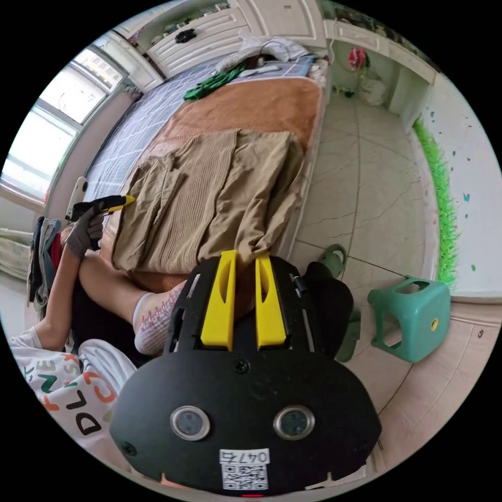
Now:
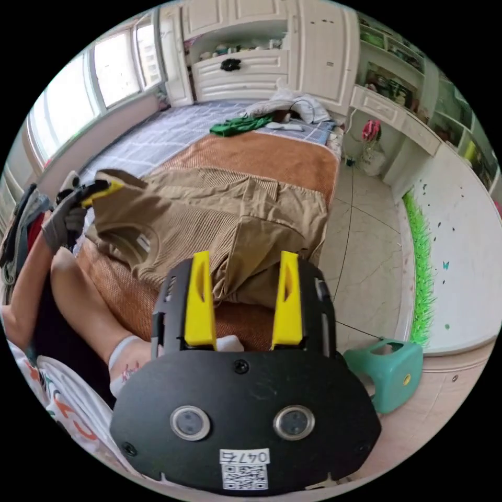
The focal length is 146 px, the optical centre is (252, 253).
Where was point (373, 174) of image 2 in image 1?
[377, 104]
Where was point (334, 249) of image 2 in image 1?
[346, 183]
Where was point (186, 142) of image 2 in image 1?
[165, 118]
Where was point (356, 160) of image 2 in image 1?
[355, 91]
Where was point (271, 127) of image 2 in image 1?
[245, 75]
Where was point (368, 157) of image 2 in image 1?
[366, 86]
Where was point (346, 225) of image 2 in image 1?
[355, 157]
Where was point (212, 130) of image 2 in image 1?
[185, 98]
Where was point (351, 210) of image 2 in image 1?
[359, 142]
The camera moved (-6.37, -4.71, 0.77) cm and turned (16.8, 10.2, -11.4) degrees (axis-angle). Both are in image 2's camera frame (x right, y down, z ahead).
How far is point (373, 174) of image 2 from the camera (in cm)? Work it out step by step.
Same point in image 1: (377, 104)
Lens distortion: too large to triangulate
Depth ≈ 114.7 cm
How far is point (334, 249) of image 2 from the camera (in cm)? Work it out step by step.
Same point in image 1: (346, 183)
Lens distortion: too large to triangulate
Depth ≈ 81.5 cm
